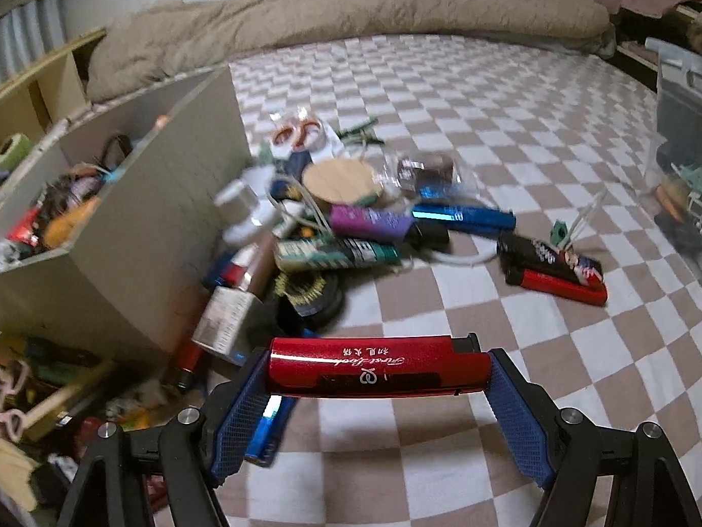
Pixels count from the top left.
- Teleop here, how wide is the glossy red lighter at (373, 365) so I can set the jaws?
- 21 mm
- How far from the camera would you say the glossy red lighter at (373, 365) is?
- 102 mm
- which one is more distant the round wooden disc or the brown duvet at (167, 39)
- the brown duvet
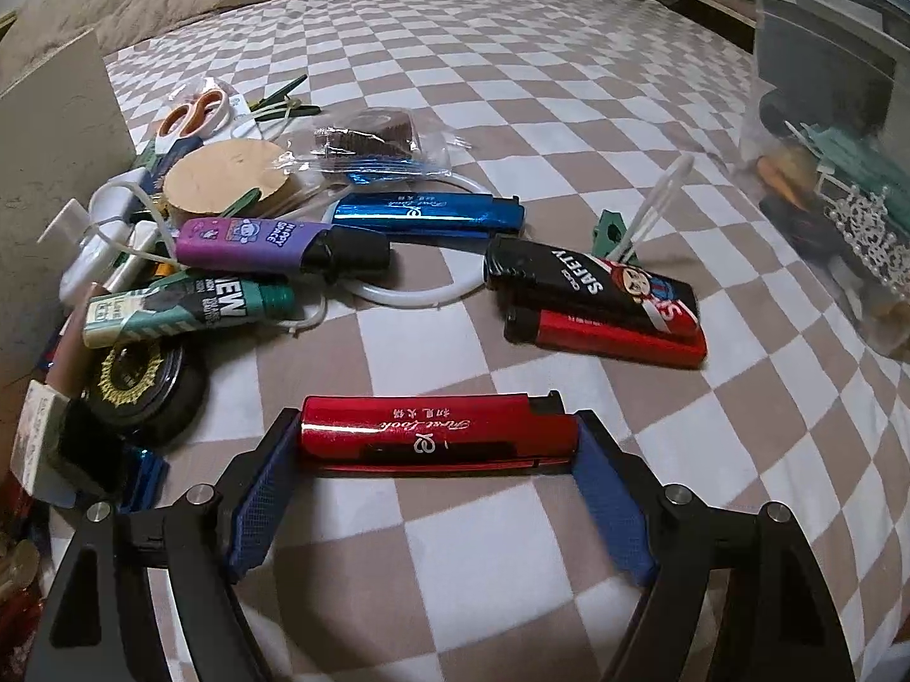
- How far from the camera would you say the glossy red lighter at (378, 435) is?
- 101 mm
